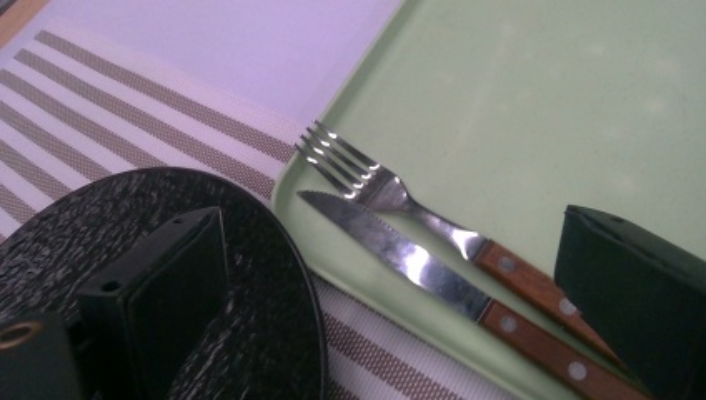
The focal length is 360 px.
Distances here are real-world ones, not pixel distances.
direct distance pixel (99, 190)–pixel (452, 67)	21 centimetres
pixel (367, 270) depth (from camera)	17 centimetres
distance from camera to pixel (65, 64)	29 centimetres
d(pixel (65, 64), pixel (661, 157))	40 centimetres
